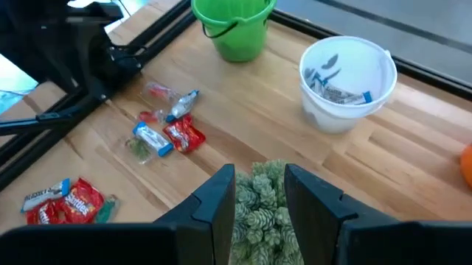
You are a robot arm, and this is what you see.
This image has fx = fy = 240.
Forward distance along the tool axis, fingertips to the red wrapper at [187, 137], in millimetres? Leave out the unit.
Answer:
338
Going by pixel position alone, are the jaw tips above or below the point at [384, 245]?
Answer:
above
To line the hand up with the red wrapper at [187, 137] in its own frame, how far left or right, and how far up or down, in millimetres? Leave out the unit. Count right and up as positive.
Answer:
-114, -117
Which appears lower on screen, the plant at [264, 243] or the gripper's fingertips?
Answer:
the plant at [264, 243]
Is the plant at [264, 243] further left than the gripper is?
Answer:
no
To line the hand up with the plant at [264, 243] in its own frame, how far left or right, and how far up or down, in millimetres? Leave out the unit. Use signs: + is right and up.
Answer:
16, -155
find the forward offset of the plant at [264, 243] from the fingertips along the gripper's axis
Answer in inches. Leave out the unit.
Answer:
4
